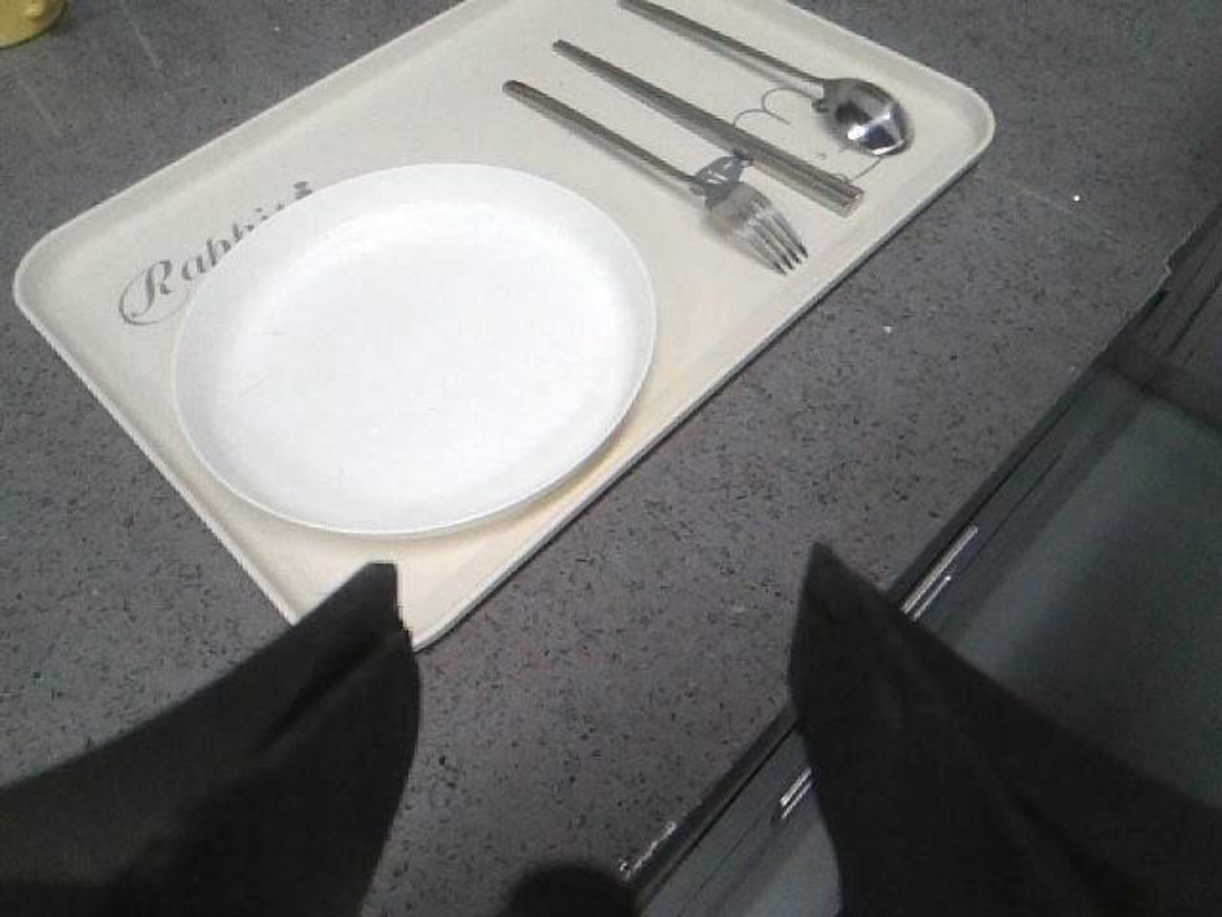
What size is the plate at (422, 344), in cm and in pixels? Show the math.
True size: about 18.2 cm
Edge pixels: (174, 349), (652, 349)
Size in the image = 652 - 174 = 478 px
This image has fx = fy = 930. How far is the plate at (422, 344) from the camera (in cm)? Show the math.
Distance from the camera = focal length * true size / size in the image = 930 * 18.2 / 478 = 35.4 cm
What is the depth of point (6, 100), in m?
0.493
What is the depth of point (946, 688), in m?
0.086
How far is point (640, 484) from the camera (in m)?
0.340
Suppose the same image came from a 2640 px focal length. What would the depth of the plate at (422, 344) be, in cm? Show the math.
Distance from the camera = focal length * true size / size in the image = 2640 * 18.2 / 478 = 100.5 cm
